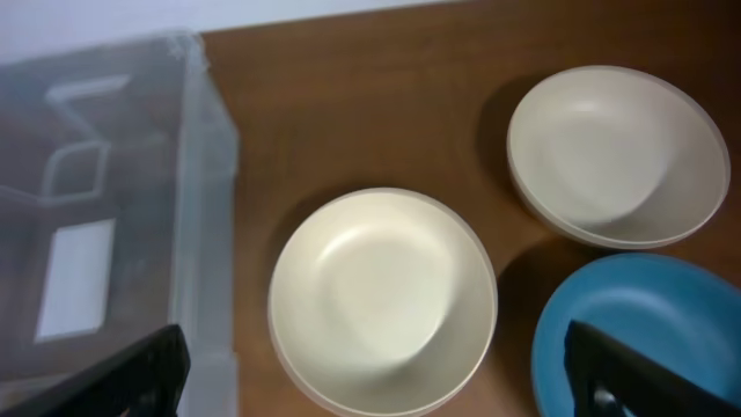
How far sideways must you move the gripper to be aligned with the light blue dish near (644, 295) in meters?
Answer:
That's 0.26 m to the right.
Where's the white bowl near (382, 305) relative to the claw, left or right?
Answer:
I'm going with right.
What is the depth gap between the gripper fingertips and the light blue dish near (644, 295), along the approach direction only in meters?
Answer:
Roughly 0.21 m ahead of the tips.
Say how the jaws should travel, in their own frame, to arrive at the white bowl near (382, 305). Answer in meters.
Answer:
The gripper should go 0.01 m to the right, 0.17 m down and 0.23 m forward.
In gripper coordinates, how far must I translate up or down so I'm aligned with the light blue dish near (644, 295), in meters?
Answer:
It's 0.15 m down.
